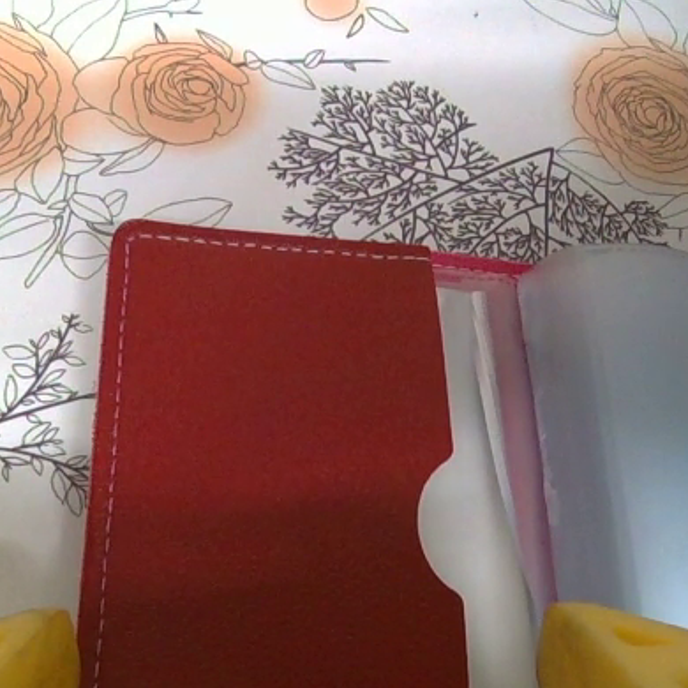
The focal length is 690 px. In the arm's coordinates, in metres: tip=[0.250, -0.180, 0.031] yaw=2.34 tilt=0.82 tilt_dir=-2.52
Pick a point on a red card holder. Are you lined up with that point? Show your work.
Red card holder: at (272, 544)
Going straight down, the gripper lands at: (301, 637)
Offset right in the image ≈ -0.004 m
Offset up in the image ≈ 0.014 m
Image right, in the arm's axes = (cos(yaw), sin(yaw)) = (cos(2.34), sin(2.34)) = (-0.696, 0.718)
Image up, in the arm's axes = (-sin(yaw), cos(yaw)) = (-0.718, -0.696)
Move = offset right · image right + offset up · image up = -0.004 · (-0.696, 0.718) + 0.014 · (-0.718, -0.696) = (-0.007, -0.013) m
New position = tip + move = (0.250, -0.180) + (-0.007, -0.013) = (0.243, -0.193) m
Length of the move = √((-0.007)² + (-0.013)²) = 0.015 m
Lined up (within 0.02 m)? 0.015 < 0.02, so yes
